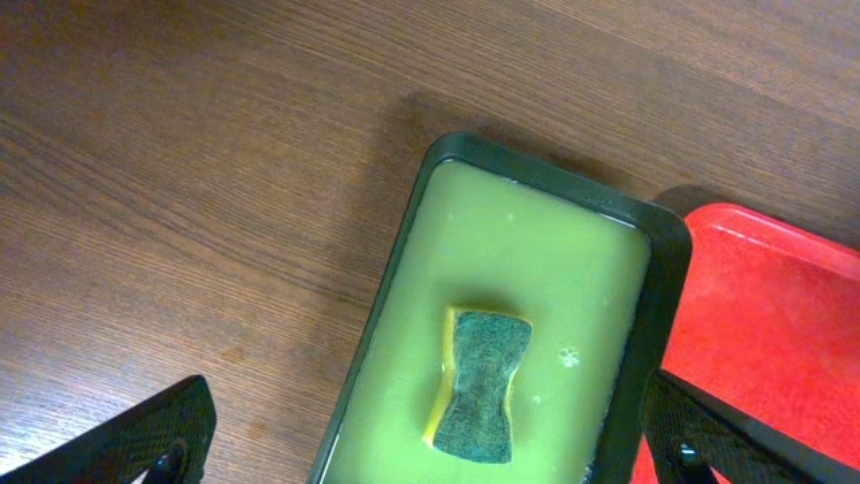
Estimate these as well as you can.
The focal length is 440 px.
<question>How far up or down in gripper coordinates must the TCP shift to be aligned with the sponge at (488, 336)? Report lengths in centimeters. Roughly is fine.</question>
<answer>10 centimeters down</answer>
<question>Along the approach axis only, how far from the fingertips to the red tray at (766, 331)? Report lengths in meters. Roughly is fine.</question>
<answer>about 0.20 meters</answer>
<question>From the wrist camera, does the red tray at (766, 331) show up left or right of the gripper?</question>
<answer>right</answer>
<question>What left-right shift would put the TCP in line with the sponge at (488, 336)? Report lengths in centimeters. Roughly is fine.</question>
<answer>4 centimeters right</answer>
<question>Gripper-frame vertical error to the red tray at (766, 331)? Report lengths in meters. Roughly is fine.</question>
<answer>0.13 meters down</answer>
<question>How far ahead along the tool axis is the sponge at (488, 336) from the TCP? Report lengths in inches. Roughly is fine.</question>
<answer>about 6 inches</answer>
